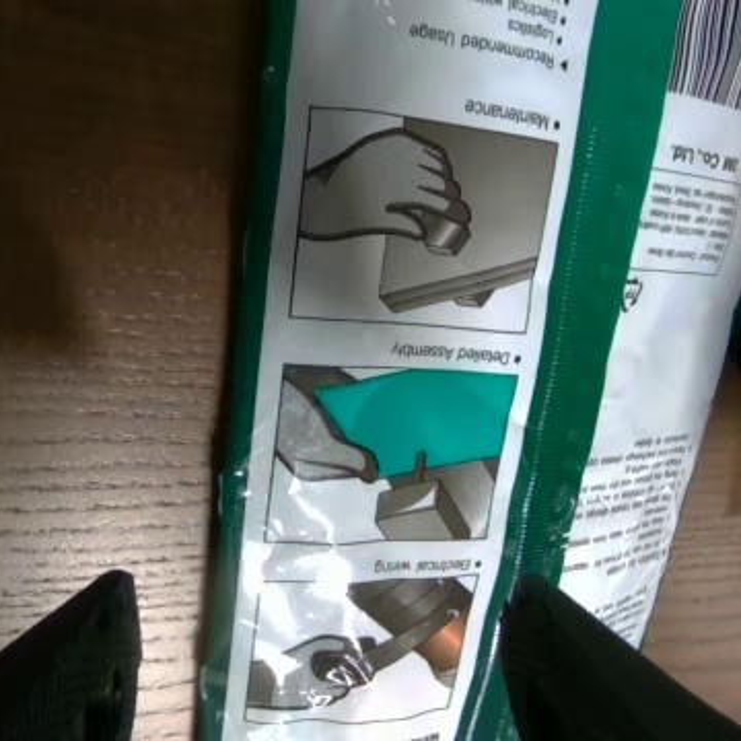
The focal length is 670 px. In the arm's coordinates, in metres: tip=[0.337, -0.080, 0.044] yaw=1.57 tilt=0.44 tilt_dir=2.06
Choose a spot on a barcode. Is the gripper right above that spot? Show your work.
Barcode: pixel (735, 31)
Spot straight below the gripper: (229, 485)
Error right in the image ≈ 0.111 m
Error up in the image ≈ 0.092 m
Image right, in the arm's axes = (cos(yaw), sin(yaw)) = (cos(1.57), sin(1.57)) = (0.001, 1.000)
Image up, in the arm's axes = (-sin(yaw), cos(yaw)) = (-1.000, 0.001)
Move = error right × image right + error up × image up = 0.111 × (0.001, 1.000) + 0.092 × (-1.000, 0.001) = (-0.092, 0.111) m
New position = tip + move = (0.337, -0.080) + (-0.092, 0.111) = (0.245, 0.031) m
Distance to move = √((-0.092)² + 0.111²) = 0.144 m
Lined up (within 0.02 m)? 0.144 ≥ 0.02, so no
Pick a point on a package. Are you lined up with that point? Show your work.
Package: pixel (474, 151)
Spot straight below the gripper: (229, 485)
Error right in the image ≈ 0.046 m
Error up in the image ≈ 0.065 m
Image right, in the arm's axes = (cos(yaw), sin(yaw)) = (cos(1.57), sin(1.57)) = (0.001, 1.000)
Image up, in the arm's axes = (-sin(yaw), cos(yaw)) = (-1.000, 0.001)
Move = error right × image right + error up × image up = 0.046 × (0.001, 1.000) + 0.065 × (-1.000, 0.001) = (-0.065, 0.046) m
New position = tip + move = (0.337, -0.080) + (-0.065, 0.046) = (0.272, -0.034) m
Distance to move = √((-0.065)² + 0.046²) = 0.080 m
Lined up (within 0.02 m)? 0.080 ≥ 0.02, so no
